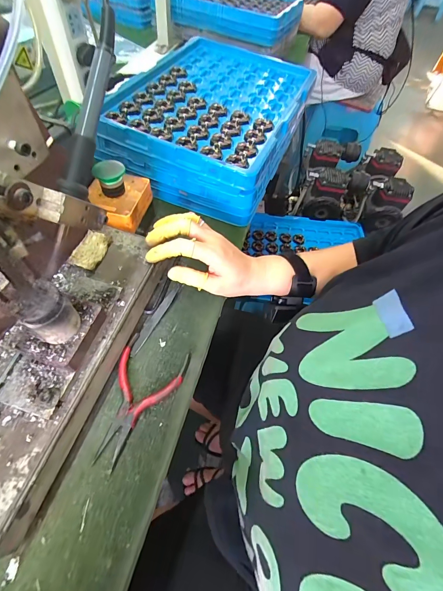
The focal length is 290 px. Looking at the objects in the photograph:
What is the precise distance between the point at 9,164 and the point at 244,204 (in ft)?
0.934

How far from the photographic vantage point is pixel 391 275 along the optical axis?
0.227 m

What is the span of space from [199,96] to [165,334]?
41.4 centimetres

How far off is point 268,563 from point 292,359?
0.136 meters

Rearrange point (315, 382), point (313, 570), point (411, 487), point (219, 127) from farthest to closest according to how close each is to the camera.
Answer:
1. point (219, 127)
2. point (315, 382)
3. point (313, 570)
4. point (411, 487)

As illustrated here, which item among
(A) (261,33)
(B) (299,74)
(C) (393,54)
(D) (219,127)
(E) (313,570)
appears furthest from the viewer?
(C) (393,54)

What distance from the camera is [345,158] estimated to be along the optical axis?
0.935 meters

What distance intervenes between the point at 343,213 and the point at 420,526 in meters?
1.001

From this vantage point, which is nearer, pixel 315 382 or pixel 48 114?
pixel 315 382

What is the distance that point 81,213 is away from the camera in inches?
8.25

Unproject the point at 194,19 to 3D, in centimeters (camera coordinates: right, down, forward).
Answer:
(-7.4, -75.1, 72.1)

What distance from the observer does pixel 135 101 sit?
0.437m

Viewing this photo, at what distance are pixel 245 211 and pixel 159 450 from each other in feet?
1.017

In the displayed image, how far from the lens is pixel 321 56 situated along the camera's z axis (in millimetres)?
1136

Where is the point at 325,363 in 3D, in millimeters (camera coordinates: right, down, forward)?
(80, 51, 232)

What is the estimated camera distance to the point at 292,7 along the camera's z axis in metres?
0.781

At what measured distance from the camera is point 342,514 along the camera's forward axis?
7.35 inches

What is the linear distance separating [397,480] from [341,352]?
80 millimetres

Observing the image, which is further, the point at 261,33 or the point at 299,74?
the point at 261,33

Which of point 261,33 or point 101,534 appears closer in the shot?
point 101,534

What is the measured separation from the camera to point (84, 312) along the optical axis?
26.3 cm

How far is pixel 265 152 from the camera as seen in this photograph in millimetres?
382

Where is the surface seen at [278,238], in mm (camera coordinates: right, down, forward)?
(152, -157, 775)
